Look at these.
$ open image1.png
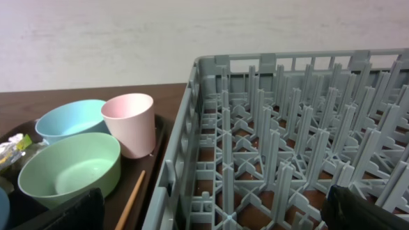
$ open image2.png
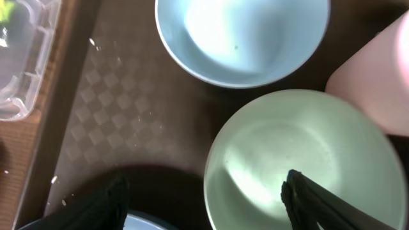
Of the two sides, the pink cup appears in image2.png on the right.
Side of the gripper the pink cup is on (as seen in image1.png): left
